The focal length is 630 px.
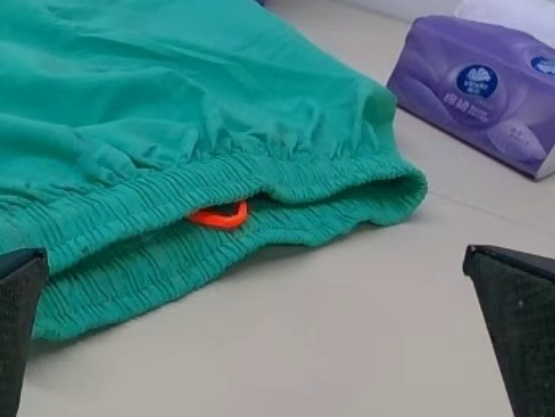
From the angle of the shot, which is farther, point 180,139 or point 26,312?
point 180,139

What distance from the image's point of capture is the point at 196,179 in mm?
238

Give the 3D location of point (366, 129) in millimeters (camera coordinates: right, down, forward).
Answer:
(48, -43, 351)

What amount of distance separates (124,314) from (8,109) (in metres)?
0.135

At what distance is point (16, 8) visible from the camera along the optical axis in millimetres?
345

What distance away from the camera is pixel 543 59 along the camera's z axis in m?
0.413

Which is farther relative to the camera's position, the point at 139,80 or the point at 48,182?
the point at 139,80

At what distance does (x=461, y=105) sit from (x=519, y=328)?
357 millimetres

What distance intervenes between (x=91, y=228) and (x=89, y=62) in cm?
17.8

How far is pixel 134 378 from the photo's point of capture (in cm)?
16.8

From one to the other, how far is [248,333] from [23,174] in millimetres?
99

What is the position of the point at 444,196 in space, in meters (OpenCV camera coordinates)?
(0.088, -0.006, 0.349)

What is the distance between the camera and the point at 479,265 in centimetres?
10.5

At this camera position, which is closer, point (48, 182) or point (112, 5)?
point (48, 182)

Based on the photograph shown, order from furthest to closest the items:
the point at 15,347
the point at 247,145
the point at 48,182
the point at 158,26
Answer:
the point at 158,26
the point at 247,145
the point at 48,182
the point at 15,347

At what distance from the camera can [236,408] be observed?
0.170m

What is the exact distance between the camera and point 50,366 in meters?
0.162

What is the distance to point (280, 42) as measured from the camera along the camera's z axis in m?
0.406

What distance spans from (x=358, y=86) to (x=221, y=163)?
14.0 centimetres

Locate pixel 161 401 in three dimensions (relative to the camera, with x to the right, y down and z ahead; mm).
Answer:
(-31, 51, 164)

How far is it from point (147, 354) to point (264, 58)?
25.3 centimetres

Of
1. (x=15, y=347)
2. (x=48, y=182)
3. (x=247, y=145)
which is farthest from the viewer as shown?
(x=247, y=145)

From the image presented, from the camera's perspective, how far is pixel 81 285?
189 mm
